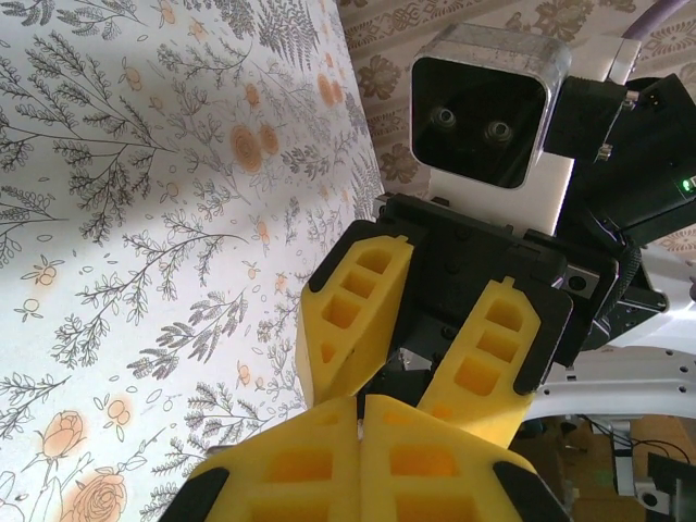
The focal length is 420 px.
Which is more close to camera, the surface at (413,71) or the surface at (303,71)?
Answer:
The surface at (413,71)
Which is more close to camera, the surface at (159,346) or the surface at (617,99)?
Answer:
The surface at (617,99)
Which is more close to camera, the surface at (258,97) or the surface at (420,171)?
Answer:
The surface at (258,97)
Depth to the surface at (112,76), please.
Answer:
23.5 cm
